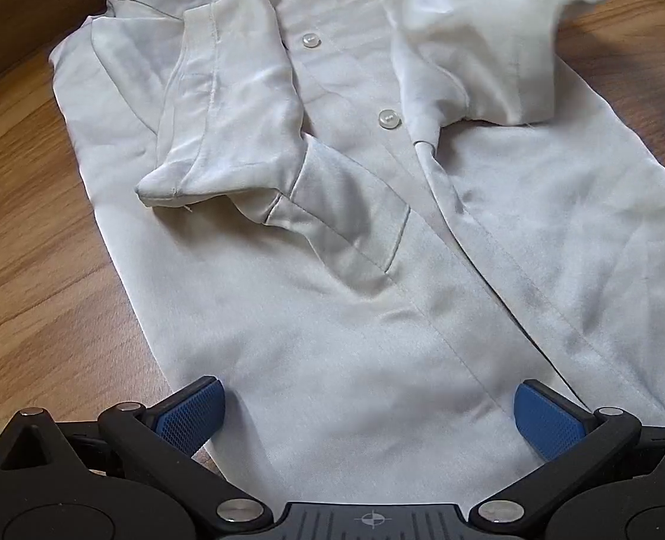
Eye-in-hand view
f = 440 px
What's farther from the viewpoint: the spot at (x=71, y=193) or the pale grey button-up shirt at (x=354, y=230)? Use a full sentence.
Of the pair the spot at (x=71, y=193) and the pale grey button-up shirt at (x=354, y=230), the one farther out is the spot at (x=71, y=193).

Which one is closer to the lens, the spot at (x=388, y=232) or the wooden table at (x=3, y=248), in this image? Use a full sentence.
In the comparison between the spot at (x=388, y=232) and the wooden table at (x=3, y=248), the closer to the camera is the spot at (x=388, y=232).

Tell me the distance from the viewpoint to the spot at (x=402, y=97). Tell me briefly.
The depth of the spot at (x=402, y=97) is 0.196m.

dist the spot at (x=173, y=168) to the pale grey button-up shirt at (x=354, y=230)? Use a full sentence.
The distance from the spot at (x=173, y=168) to the pale grey button-up shirt at (x=354, y=230) is 0.078m.

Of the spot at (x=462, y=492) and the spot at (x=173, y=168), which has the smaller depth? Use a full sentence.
Between the spot at (x=462, y=492) and the spot at (x=173, y=168), the one that comes first in depth is the spot at (x=462, y=492).

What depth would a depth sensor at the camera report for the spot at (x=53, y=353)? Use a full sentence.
Seen from the camera, the spot at (x=53, y=353) lies at a depth of 0.163m.

